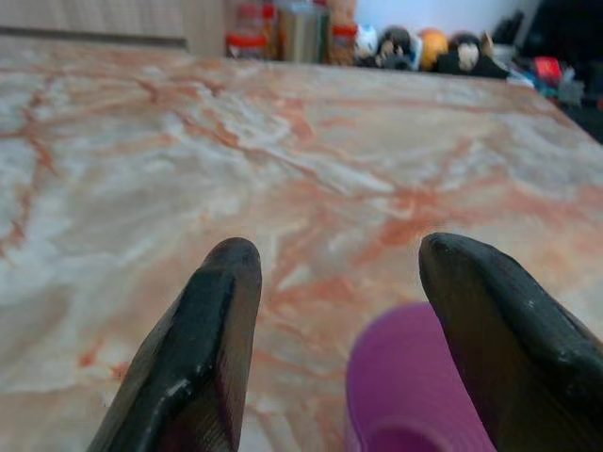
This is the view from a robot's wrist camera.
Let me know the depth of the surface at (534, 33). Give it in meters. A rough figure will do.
Around 1.02 meters.

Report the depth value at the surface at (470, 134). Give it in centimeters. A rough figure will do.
Around 44 centimeters.

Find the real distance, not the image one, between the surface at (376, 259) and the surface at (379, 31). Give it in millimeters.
Around 1162 millimeters.

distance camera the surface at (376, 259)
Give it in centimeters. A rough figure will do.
Around 27 centimeters.

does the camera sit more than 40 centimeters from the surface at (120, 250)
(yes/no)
No.

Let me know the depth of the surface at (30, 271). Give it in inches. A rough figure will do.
Around 10 inches.

